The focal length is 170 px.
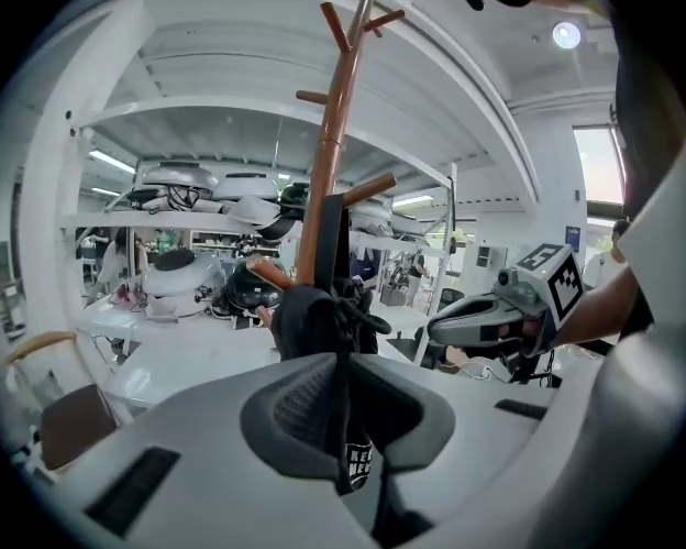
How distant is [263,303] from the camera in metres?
0.721

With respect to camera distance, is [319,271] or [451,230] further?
[451,230]

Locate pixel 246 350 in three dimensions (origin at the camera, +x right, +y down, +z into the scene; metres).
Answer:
(-0.380, 0.300, 0.571)

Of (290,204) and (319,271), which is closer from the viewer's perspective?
(319,271)

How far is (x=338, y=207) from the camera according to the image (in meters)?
0.163

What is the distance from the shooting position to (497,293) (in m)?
0.185

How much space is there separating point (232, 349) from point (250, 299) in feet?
0.743

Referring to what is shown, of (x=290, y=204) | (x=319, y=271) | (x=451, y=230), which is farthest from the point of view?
(x=451, y=230)

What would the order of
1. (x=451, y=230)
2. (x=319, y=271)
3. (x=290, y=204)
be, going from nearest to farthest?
(x=319, y=271) → (x=290, y=204) → (x=451, y=230)

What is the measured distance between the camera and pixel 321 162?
0.589 ft

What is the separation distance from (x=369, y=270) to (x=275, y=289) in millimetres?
1194

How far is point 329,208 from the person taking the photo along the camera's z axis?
0.172m

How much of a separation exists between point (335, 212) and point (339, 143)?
0.356 ft

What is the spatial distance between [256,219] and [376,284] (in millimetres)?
1344

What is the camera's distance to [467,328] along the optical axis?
0.525 ft

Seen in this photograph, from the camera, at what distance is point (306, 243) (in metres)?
0.187

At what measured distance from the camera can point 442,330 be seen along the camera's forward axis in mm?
183

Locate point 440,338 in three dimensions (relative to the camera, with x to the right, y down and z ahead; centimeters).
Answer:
(12.4, 8.2, 18.6)

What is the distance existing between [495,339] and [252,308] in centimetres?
80.1

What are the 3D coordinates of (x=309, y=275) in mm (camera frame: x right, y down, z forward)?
(-38, 1, 188)

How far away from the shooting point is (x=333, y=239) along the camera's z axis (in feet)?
0.516

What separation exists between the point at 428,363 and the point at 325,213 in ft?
5.989
